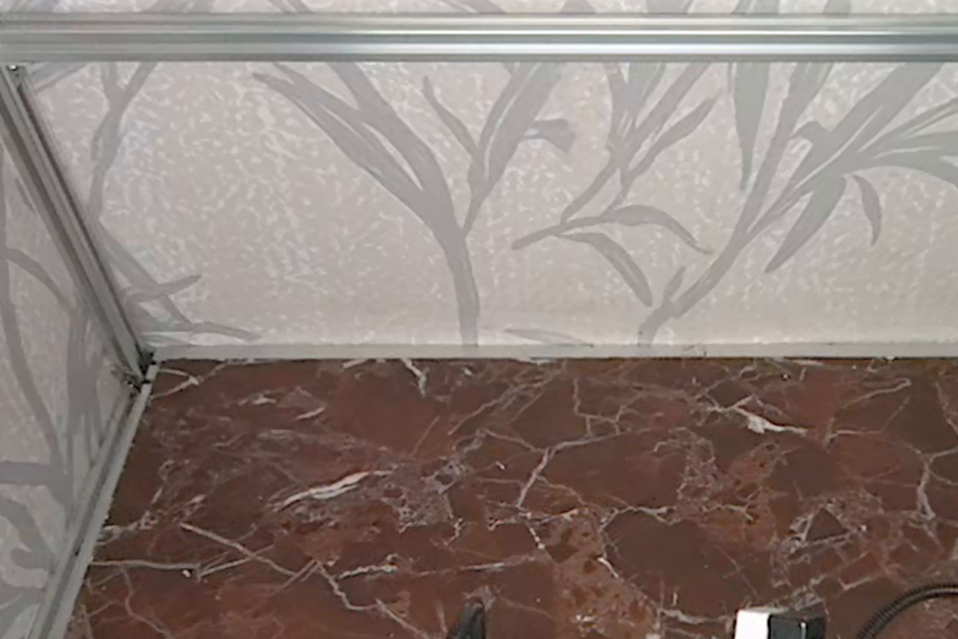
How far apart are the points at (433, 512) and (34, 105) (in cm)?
53.3
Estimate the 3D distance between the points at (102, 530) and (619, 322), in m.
0.593
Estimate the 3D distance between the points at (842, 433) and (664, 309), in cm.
24.5
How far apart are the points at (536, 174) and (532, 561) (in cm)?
39.1
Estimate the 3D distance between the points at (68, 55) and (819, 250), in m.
0.758
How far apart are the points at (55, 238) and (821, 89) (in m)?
0.779
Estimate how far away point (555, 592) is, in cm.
103.8
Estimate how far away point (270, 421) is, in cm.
118.6
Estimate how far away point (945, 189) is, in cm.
112.7
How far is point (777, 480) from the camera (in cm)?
113.0
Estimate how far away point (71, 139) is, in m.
1.056
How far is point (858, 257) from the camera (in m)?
1.192
